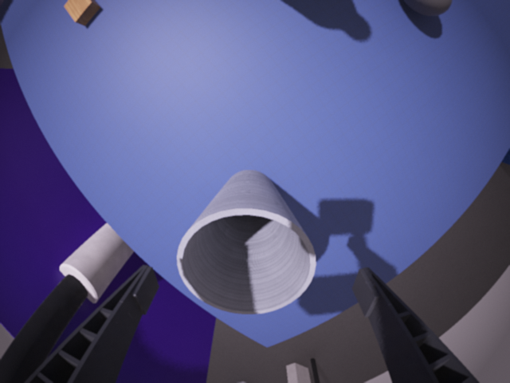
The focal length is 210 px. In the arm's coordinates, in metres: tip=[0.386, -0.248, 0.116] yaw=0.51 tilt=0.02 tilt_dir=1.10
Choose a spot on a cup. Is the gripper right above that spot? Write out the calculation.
Cup: at (246, 249)
Going straight down, the gripper lands at: (254, 184)
Error right in the picture: about -0.006 m
Error up in the picture: about -0.040 m
Picture right, in the arm's axes = (cos(yaw), sin(yaw)) = (cos(0.51), sin(0.51)) = (0.873, 0.488)
Picture up, in the arm's axes = (-sin(yaw), cos(yaw)) = (-0.488, 0.873)
Move = error right * picture right + error up * picture up = -0.006 * (0.873, 0.488) + (-0.040) * (-0.488, 0.873) = (0.014, -0.038) m
New position = tip + move = (0.386, -0.248) + (0.014, -0.038) = (0.400, -0.286) m
Distance to move = sqrt(0.014^2 + (-0.038)^2) = 0.040 m
Lined up (within 0.02 m)? 0.040 >= 0.02, so no
